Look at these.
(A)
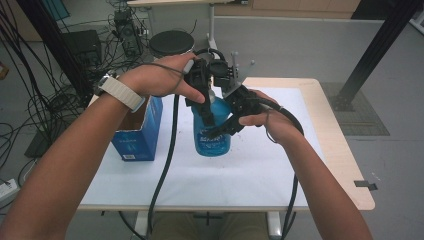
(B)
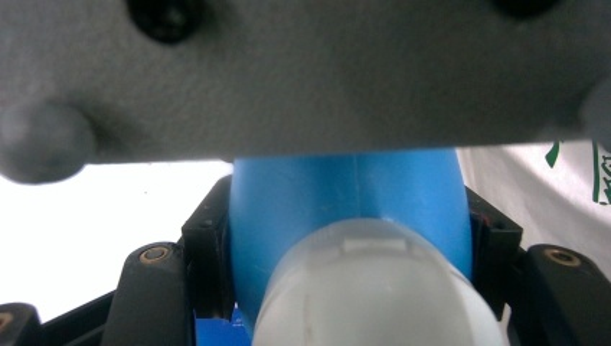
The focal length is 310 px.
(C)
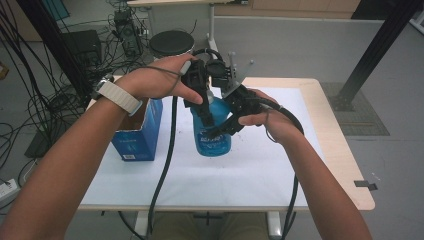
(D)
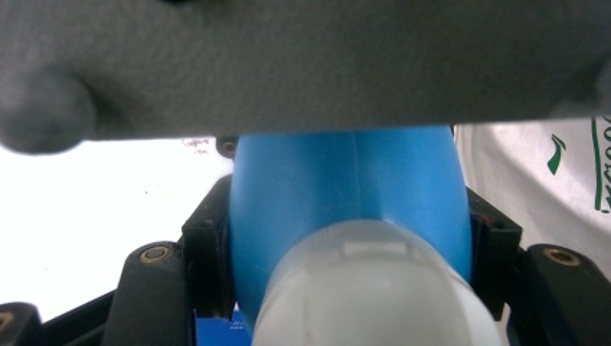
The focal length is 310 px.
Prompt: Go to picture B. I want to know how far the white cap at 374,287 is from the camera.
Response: ~0.052 m

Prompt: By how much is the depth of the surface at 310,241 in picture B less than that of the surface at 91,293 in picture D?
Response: 0.303 m

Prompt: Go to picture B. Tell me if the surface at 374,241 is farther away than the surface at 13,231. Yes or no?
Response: no

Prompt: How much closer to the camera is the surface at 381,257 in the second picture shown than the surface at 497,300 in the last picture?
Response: 0.020 m

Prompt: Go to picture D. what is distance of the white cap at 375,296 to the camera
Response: ~0.051 m

